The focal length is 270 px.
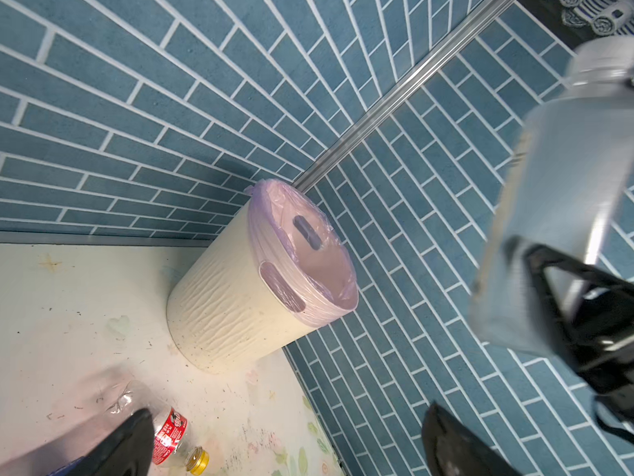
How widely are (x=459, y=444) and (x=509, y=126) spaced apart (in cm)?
71.2

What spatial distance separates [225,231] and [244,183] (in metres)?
0.22

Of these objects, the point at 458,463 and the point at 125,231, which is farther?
the point at 125,231

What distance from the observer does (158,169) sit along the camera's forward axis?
465mm

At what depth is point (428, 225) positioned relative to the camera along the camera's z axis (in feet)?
2.25

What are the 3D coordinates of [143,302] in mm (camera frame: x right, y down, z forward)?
(-332, 115, 481)

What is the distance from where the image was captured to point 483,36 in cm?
66.3

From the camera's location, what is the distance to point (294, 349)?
81.0cm

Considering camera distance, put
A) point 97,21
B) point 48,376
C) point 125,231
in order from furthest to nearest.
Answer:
point 125,231 → point 48,376 → point 97,21

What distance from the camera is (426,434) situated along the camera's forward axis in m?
0.09

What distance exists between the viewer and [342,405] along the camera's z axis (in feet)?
2.45

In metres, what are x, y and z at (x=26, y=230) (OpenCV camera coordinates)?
(-0.477, -0.014, 0.399)

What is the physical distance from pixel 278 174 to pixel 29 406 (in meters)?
0.60

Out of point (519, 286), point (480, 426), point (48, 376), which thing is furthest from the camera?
point (480, 426)

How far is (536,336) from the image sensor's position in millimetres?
237

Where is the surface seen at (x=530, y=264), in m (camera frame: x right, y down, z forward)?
(0.159, 0.020, 0.226)

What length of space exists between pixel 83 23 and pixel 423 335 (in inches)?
30.11

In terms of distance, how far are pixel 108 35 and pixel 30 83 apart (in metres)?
0.10

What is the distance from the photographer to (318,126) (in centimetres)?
65.6

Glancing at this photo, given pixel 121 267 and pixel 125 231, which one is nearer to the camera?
pixel 121 267

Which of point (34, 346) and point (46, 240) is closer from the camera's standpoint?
point (34, 346)

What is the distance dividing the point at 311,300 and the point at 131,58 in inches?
14.32

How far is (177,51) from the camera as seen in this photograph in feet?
1.12
